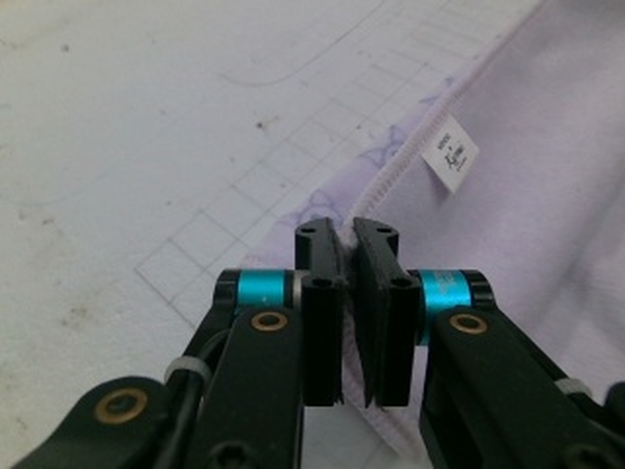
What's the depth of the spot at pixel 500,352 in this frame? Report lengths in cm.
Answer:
around 6.5 cm
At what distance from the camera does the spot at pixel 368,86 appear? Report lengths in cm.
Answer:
around 24.2 cm
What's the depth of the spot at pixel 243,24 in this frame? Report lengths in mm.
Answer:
around 281 mm
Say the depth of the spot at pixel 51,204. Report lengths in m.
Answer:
around 0.200 m
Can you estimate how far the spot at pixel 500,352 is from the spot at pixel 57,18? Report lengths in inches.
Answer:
around 13.9 in
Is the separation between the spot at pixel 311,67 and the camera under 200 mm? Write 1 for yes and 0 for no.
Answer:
0
